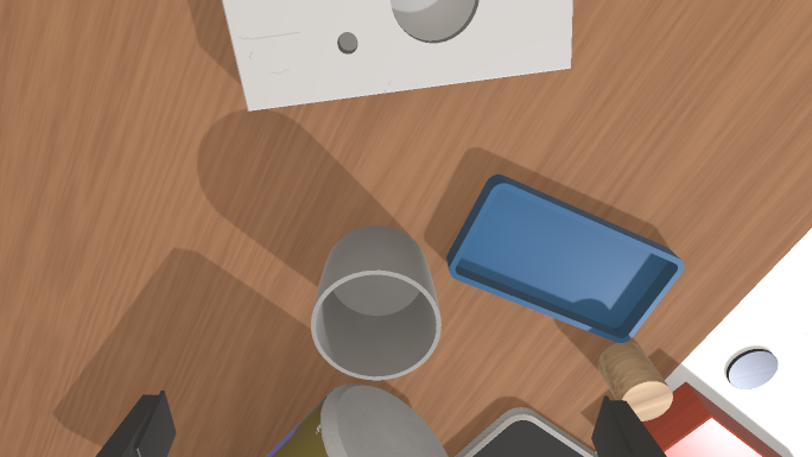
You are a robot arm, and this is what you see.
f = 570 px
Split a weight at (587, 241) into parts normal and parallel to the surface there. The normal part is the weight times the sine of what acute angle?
90°
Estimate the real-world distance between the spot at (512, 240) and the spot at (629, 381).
8 cm
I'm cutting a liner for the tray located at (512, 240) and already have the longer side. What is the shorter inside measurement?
4 cm
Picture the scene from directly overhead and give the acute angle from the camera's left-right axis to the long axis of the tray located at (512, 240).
24°
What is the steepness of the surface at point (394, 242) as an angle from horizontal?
87°
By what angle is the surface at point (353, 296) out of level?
0°
